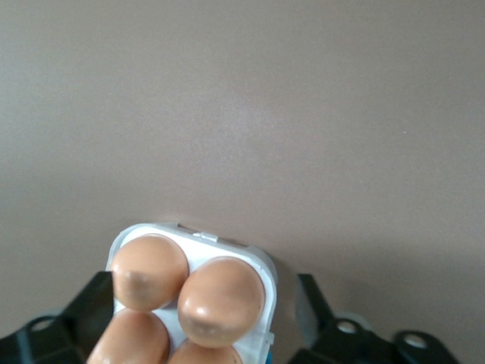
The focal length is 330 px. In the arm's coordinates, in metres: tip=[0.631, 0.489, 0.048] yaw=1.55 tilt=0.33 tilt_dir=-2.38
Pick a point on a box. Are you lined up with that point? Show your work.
Box: pixel (202, 248)
Spot straight below the gripper: (208, 282)
Gap right in the image ≈ -0.010 m
Gap up in the image ≈ 0.014 m
Image right, in the arm's axes = (cos(yaw), sin(yaw)) = (cos(1.55), sin(1.55)) = (0.021, 1.000)
Image up, in the arm's axes = (-sin(yaw), cos(yaw)) = (-1.000, 0.021)
Move = gap right × image right + gap up × image up = -0.010 × (0.021, 1.000) + 0.014 × (-1.000, 0.021) = (-0.014, -0.010) m
New position = tip + move = (0.631, 0.489) + (-0.014, -0.010) = (0.617, 0.479) m
Length of the move = √((-0.014)² + (-0.010)²) = 0.017 m
Lined up (within 0.02 m)? 0.017 < 0.02, so yes
